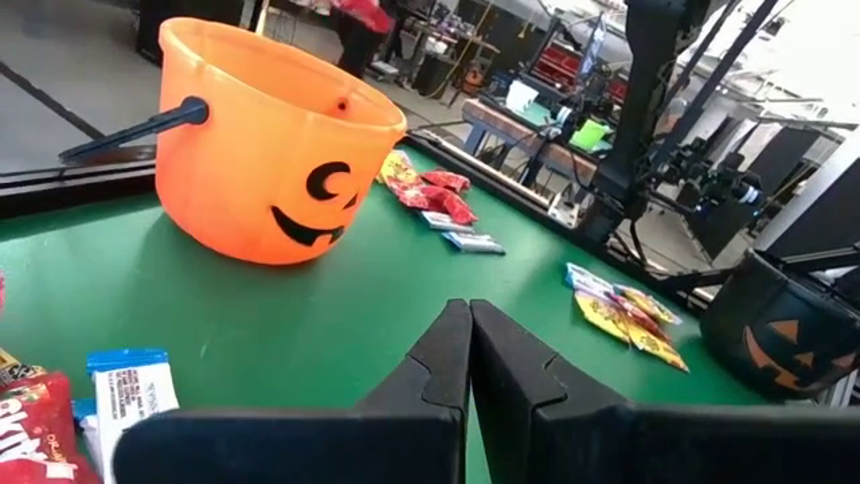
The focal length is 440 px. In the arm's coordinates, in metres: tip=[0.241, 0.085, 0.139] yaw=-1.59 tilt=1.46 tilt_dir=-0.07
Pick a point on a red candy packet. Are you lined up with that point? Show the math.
Red candy packet: pixel (40, 457)
Where the gripper would land if it went straight down: below the picture
Gap right in the picture: about -0.115 m
Gap up in the picture: about 0.021 m
Picture right, in the arm's axes = (cos(yaw), sin(yaw)) = (cos(-1.59), sin(-1.59)) = (-0.019, -1.000)
Picture up, in the arm's axes = (-sin(yaw), cos(yaw)) = (1.000, -0.019)
Move = gap right * picture right + gap up * picture up = -0.115 * (-0.019, -1.000) + 0.021 * (1.000, -0.019) = (0.023, 0.115) m
Target = tip + move = (0.241, 0.085) + (0.023, 0.115) = (0.264, 0.200) m
Distance to move = sqrt(0.023^2 + 0.115^2) = 0.117 m
Lined up (within 0.02 m)? 0.117 >= 0.02, so no
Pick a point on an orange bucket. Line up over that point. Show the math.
Orange bucket: pixel (266, 172)
Where the gripper would land if it went straight down: below the picture
Gap right in the picture: about -0.098 m
Gap up in the picture: about 0.171 m
Picture right, in the arm's axes = (cos(yaw), sin(yaw)) = (cos(-1.59), sin(-1.59)) = (-0.019, -1.000)
Picture up, in the arm's axes = (-sin(yaw), cos(yaw)) = (1.000, -0.019)
Move = gap right * picture right + gap up * picture up = -0.098 * (-0.019, -1.000) + 0.171 * (1.000, -0.019) = (0.173, 0.095) m
Target = tip + move = (0.241, 0.085) + (0.173, 0.095) = (0.414, 0.180) m
Distance to move = sqrt(0.173^2 + 0.095^2) = 0.197 m
Lined up already (within 0.02 m)? 0.197 >= 0.02, so no
